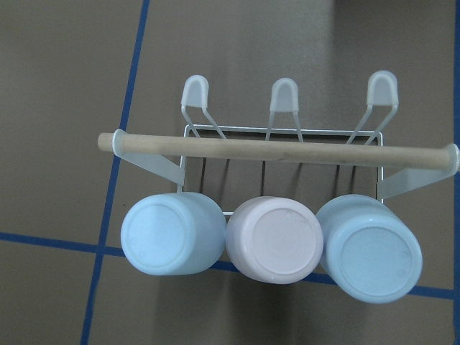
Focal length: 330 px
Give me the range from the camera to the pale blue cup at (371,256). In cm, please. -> 21.3cm.
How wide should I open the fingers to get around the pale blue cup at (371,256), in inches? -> 2.2in.
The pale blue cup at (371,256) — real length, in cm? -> 8.9cm.
